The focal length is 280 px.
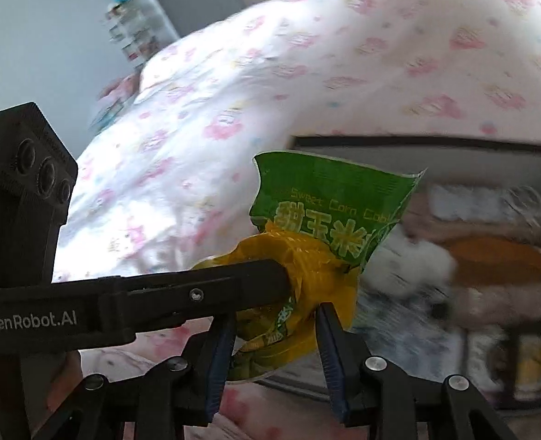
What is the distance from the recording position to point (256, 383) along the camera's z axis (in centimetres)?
25.9

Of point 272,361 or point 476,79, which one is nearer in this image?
point 272,361

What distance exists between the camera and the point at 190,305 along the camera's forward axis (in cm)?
8.9

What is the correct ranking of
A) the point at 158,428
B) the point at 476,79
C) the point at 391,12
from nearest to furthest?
1. the point at 158,428
2. the point at 476,79
3. the point at 391,12

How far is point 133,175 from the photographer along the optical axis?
592mm

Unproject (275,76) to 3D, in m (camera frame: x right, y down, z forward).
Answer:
(0.011, -0.330, 0.595)

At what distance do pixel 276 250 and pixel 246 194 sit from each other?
30.4 cm

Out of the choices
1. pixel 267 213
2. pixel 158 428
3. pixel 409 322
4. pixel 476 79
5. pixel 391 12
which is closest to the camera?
pixel 158 428

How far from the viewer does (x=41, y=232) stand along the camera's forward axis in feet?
0.33

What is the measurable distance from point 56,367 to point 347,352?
5.09 inches

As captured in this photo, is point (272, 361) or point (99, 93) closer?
point (272, 361)

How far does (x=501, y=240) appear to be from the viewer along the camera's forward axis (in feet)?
0.68

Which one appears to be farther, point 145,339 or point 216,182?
point 216,182

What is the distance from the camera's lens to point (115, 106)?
1.71m

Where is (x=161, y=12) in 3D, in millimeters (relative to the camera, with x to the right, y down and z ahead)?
(-1016, -1960, 1999)

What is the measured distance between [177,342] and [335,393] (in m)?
0.31

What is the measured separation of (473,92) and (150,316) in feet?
1.88

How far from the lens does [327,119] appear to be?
0.44m

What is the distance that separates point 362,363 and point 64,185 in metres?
0.16

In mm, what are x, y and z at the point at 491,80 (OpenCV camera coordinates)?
(428, -280, 379)

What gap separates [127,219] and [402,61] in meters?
0.65

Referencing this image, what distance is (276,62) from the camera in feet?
2.13

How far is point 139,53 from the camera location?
1929 mm
